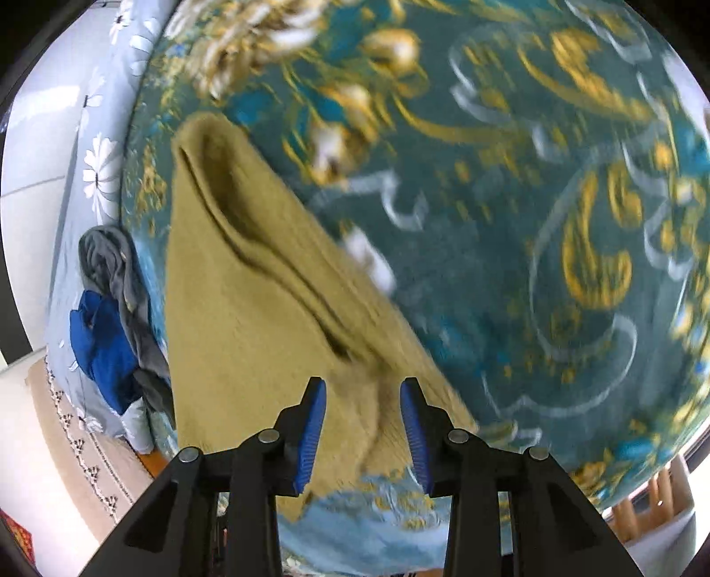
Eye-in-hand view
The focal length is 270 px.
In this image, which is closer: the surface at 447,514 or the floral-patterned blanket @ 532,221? The floral-patterned blanket @ 532,221.
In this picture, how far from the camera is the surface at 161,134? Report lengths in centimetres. 20.7 centimeters.
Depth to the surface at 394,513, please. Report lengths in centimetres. 21.6 centimeters.
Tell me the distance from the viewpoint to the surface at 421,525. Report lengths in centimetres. 20.7 centimeters.
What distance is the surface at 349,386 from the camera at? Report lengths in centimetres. 15.9 centimeters.
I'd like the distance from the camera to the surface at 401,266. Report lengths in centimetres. 13.4 centimeters.
